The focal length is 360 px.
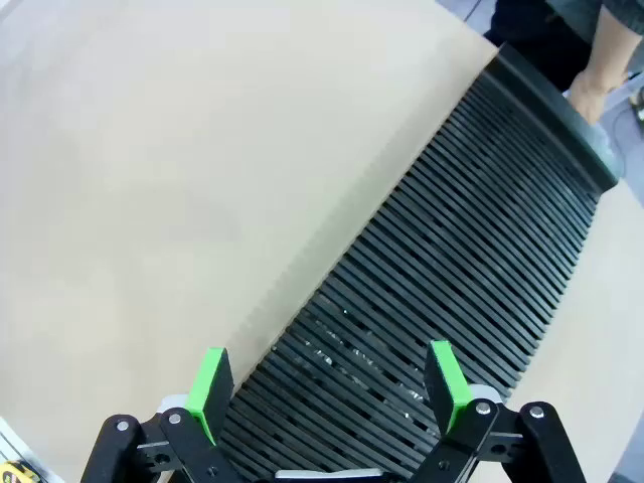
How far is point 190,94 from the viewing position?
27.3 centimetres

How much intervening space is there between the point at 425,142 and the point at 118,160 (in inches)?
10.14

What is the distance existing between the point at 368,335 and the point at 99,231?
21.7cm

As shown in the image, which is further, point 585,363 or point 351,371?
point 585,363

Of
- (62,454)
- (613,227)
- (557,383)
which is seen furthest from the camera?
(613,227)

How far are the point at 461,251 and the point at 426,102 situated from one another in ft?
0.46

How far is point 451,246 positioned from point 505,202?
6.9 centimetres

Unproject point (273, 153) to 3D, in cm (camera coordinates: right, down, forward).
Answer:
(-3.8, -7.5, 27.4)

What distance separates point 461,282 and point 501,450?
18.8cm

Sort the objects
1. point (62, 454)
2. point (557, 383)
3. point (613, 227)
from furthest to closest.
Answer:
point (613, 227)
point (557, 383)
point (62, 454)

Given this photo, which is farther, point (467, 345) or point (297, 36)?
point (297, 36)

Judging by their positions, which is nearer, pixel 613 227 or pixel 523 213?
pixel 523 213

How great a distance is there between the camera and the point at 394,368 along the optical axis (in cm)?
24.0

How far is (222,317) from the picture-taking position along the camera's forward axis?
248mm

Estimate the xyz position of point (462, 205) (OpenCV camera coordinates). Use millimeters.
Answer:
(110, -35, 270)

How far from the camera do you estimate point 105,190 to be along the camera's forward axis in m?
0.25

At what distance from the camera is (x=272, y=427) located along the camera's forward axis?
0.22 metres

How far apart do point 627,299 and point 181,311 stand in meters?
0.45

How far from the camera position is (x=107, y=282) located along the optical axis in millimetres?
239

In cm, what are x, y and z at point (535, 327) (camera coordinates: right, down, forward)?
(17.9, 6.5, 26.2)

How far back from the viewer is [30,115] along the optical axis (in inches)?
9.77

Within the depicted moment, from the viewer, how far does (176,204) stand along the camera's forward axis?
0.842 ft

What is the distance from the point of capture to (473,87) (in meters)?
0.29
